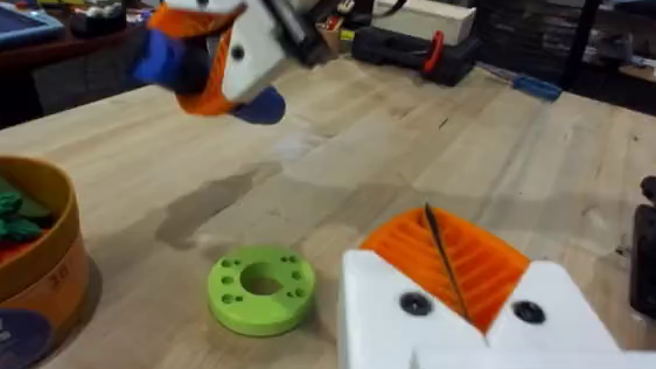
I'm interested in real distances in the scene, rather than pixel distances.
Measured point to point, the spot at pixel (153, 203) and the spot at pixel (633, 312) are 47.5 cm apart.
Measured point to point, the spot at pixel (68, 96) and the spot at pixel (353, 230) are 236.4 cm apart.
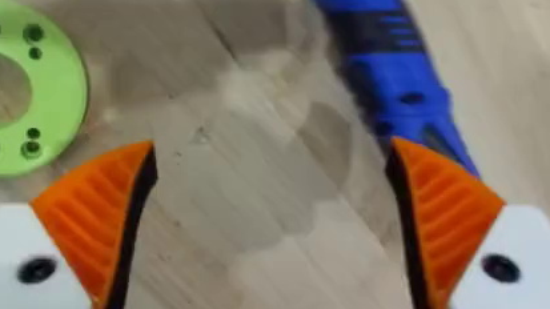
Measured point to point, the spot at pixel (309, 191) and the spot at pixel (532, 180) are 19.4 cm apart.
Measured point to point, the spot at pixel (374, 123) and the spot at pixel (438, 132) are 3.9 cm apart.
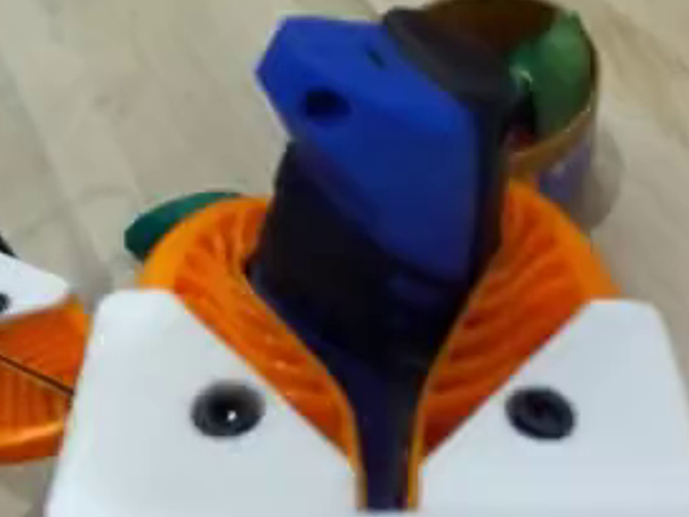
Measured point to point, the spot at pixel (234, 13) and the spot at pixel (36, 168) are 20.1 cm apart.
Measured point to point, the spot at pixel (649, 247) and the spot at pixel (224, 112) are 32.4 cm apart.
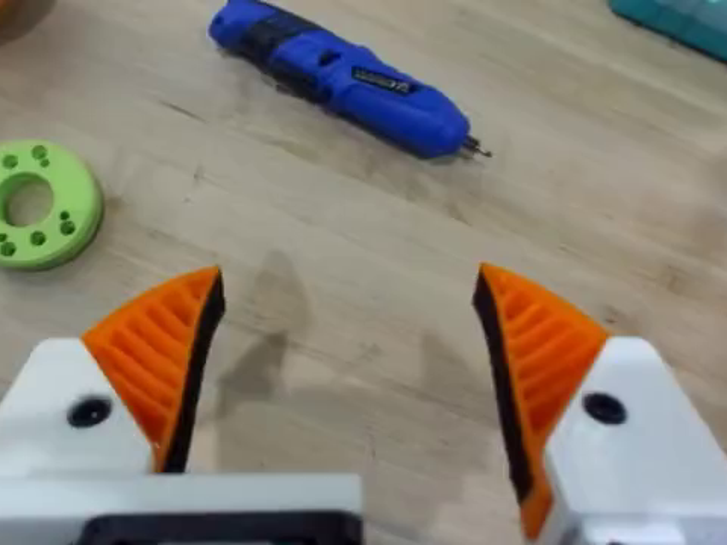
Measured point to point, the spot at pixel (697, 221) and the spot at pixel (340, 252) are 21.4 cm apart.
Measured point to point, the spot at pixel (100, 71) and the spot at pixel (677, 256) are 33.5 cm apart.
